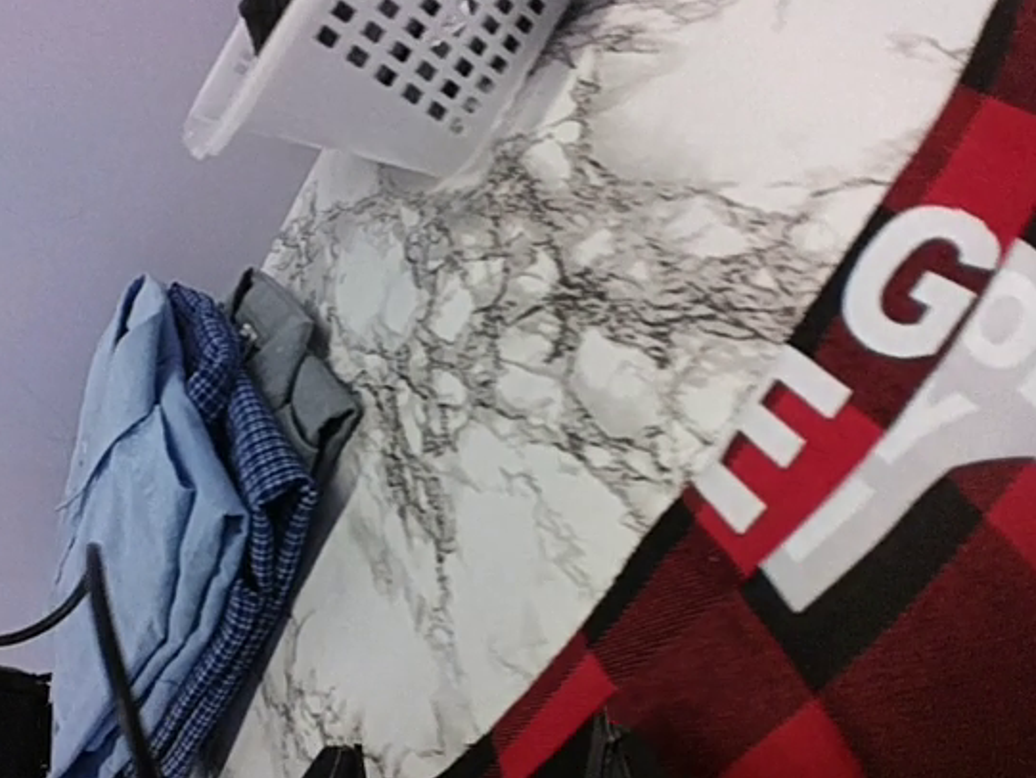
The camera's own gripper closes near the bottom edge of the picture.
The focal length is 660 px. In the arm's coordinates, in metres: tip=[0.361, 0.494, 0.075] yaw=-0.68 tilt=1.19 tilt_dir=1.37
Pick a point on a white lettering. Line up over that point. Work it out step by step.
White lettering: at (922, 288)
Going straight down, the gripper lands at: (641, 766)
Offset right in the image ~ 0.083 m
Offset up in the image ~ 0.074 m
Image right, in the arm's axes = (cos(yaw), sin(yaw)) = (cos(-0.68), sin(-0.68)) = (0.778, -0.629)
Image up, in the arm's axes = (-sin(yaw), cos(yaw)) = (0.629, 0.778)
Move = offset right * image right + offset up * image up = 0.083 * (0.778, -0.629) + 0.074 * (0.629, 0.778) = (0.111, 0.005) m
Goal = tip + move = (0.361, 0.494) + (0.111, 0.005) = (0.472, 0.499) m
Distance to move = sqrt(0.111**2 + 0.005**2) = 0.111 m
Already lined up (within 0.02 m)? 0.111 >= 0.02, so no
